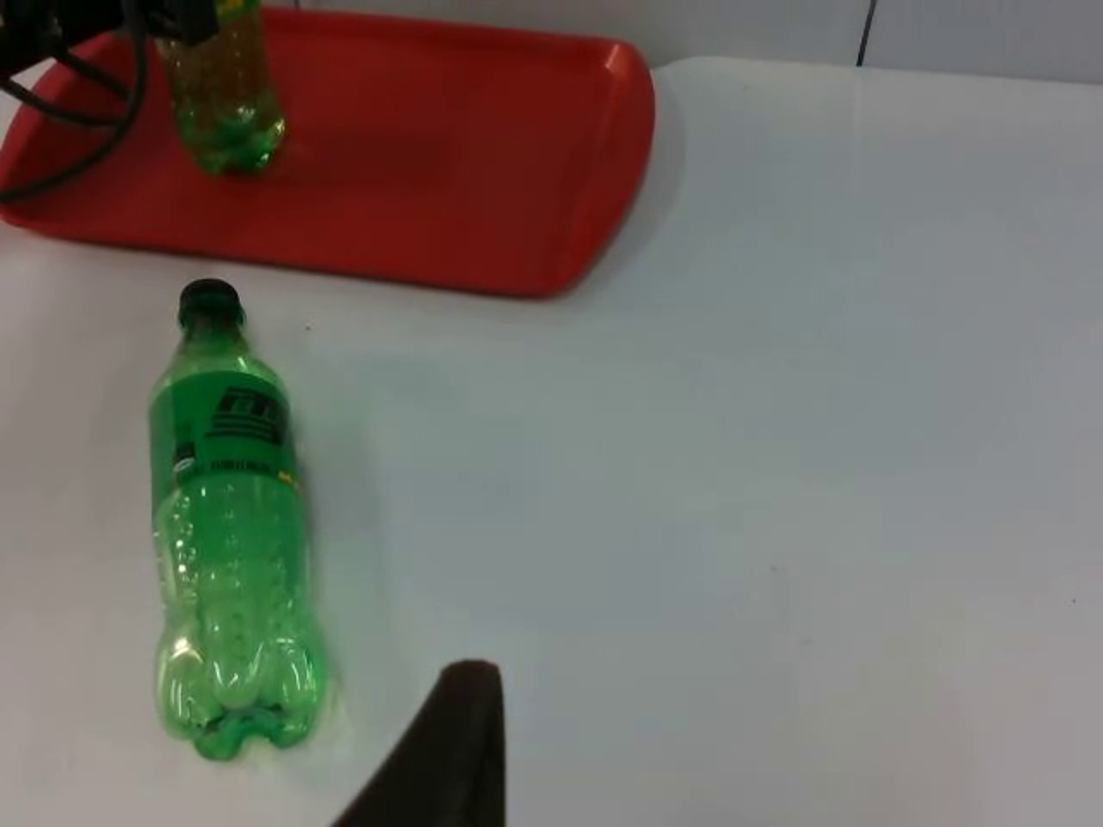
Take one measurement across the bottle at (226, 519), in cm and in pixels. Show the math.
Actual span ≈ 6.0 cm
Endpoints: (153, 521), (306, 517)
Apparent span = √((306 − 153)² + (521 − 517)²) = 153 px
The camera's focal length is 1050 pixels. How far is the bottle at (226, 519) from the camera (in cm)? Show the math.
Distance from the camera = focal length × actual span / apparent span = 1050 × 6.0 / 153 = 41.2 cm
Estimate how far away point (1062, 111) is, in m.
0.684
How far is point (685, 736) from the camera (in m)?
0.414
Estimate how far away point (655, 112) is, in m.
0.689
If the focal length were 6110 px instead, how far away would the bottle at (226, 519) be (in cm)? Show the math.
Distance from the camera = focal length × actual span / apparent span = 6110 × 6.0 / 153 = 239.6 cm
